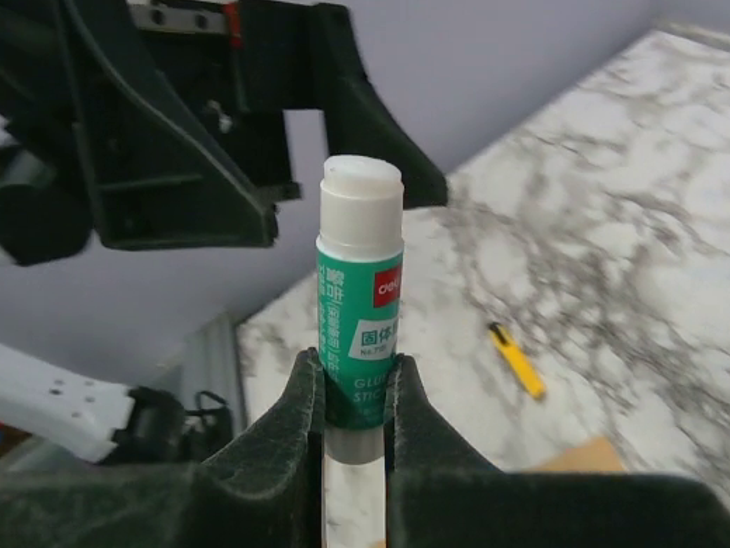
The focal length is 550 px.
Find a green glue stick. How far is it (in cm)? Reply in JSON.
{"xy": [360, 242], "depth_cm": 11.1}
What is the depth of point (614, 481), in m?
0.033
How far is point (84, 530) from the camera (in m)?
0.031
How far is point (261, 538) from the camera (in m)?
0.050
